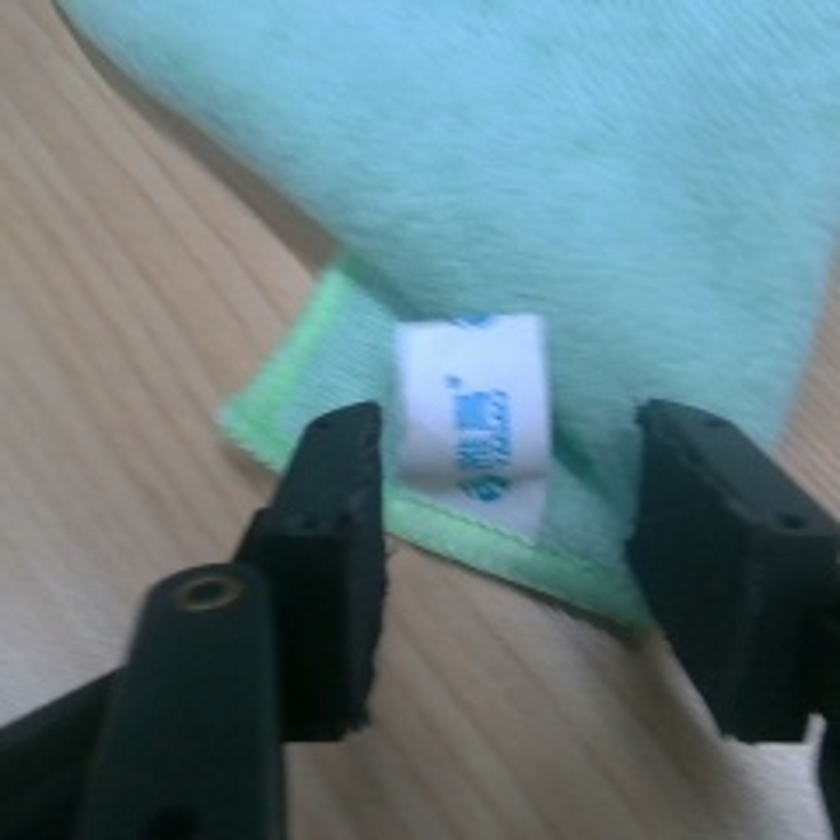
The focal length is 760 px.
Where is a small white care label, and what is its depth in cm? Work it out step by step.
Location: (470, 358)
Edges: (472, 320), (472, 516)
Apparent size = 516 - 320 = 196 px
Actual size: about 2.7 cm
Depth = focal length * actual size / apparent size = 760 * 2.7 / 196 = 10.5 cm
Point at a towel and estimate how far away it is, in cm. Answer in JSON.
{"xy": [575, 162], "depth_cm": 12.4}
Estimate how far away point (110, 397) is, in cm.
13.4
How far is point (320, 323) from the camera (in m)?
0.134
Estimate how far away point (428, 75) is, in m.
0.147
